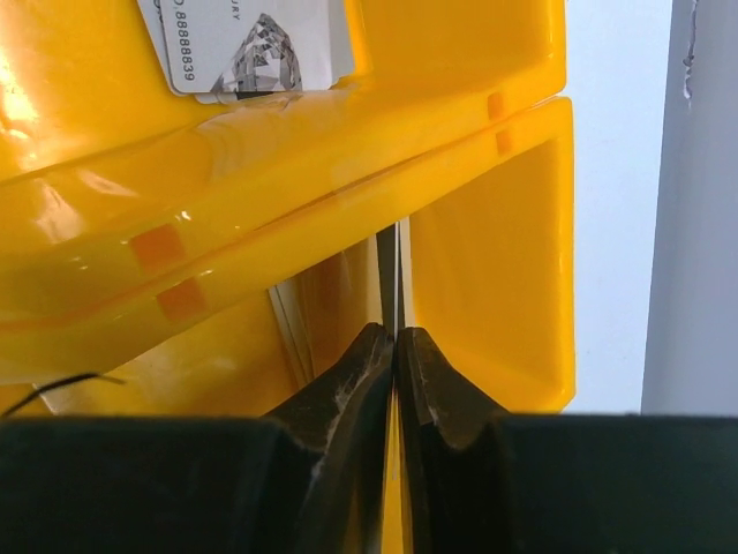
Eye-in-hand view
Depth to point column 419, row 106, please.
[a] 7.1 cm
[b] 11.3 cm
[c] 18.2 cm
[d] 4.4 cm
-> b
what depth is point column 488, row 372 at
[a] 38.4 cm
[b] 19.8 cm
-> b
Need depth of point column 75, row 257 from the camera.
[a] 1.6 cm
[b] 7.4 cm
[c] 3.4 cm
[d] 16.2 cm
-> b
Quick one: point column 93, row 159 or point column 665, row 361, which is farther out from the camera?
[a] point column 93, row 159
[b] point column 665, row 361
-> b
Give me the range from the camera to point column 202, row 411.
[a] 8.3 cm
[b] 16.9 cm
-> b
